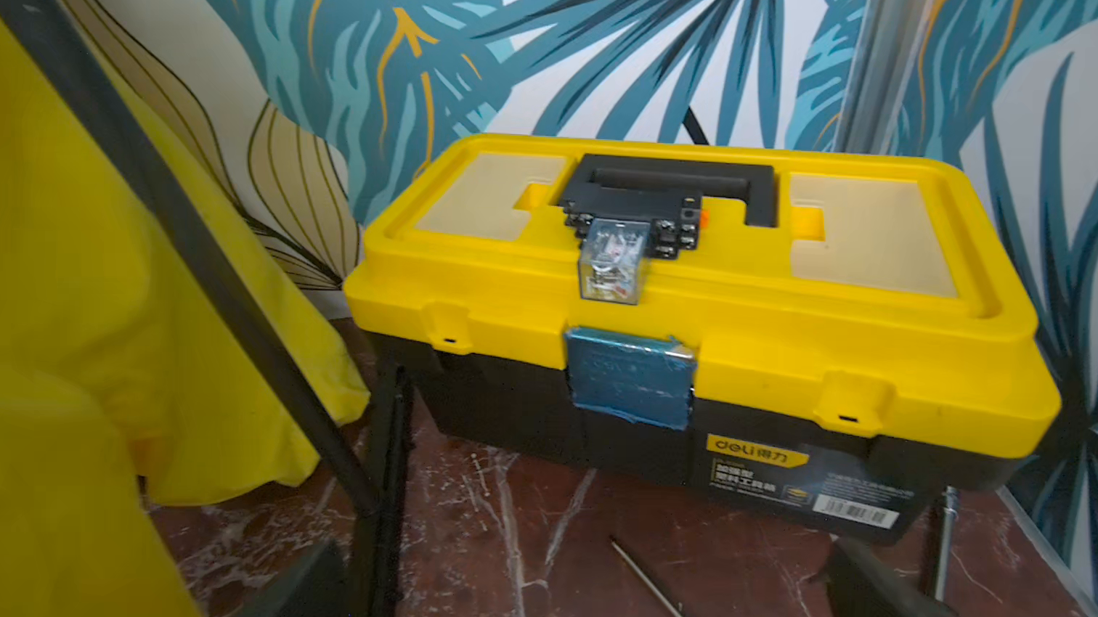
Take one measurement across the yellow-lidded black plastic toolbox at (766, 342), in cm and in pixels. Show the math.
Real span ≈ 34.8 cm
Edges: (353, 319), (1044, 359)
Span in pixels = √((1044 - 353)² + (359 - 319)²) = 692 px
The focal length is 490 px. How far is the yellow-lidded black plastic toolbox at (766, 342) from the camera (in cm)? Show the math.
Distance = focal length · real span / span in pixels = 490 · 34.8 / 692 = 24.6 cm
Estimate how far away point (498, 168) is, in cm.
33.9
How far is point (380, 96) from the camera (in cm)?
42.9
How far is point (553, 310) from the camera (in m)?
0.256
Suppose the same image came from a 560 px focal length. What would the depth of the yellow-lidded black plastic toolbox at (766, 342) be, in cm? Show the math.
Distance = focal length · real span / span in pixels = 560 · 34.8 / 692 = 28.2 cm
